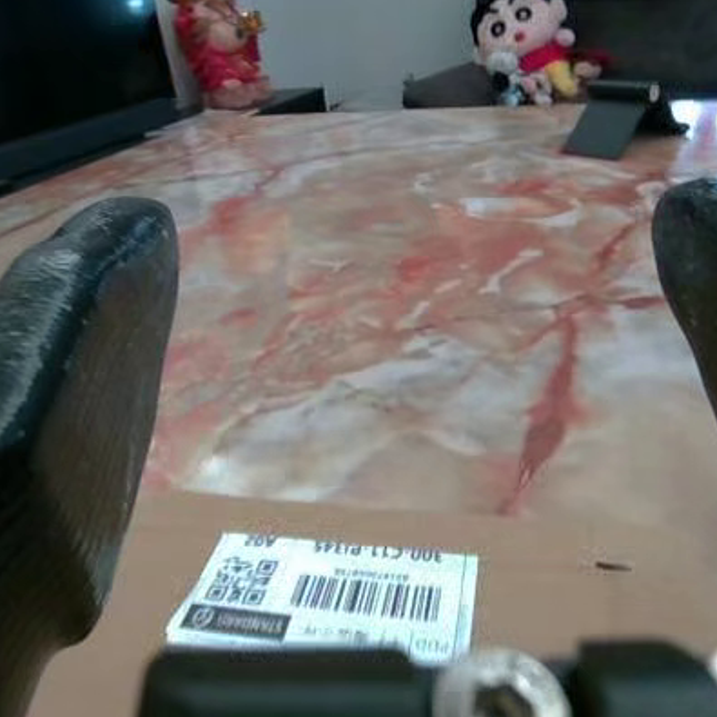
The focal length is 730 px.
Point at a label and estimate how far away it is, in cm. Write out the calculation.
Position in the image: (329, 598)
Opposite edges: (194, 588), (474, 606)
Size in the image = sqrt((474 - 194)^2 + (606 - 588)^2) = 281 px
Actual size: about 9.6 cm
Depth = focal length * actual size / size in the image = 730 * 9.6 / 281 = 24.9 cm
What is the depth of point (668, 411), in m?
0.32
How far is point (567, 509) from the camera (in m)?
0.27
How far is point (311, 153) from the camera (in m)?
0.83
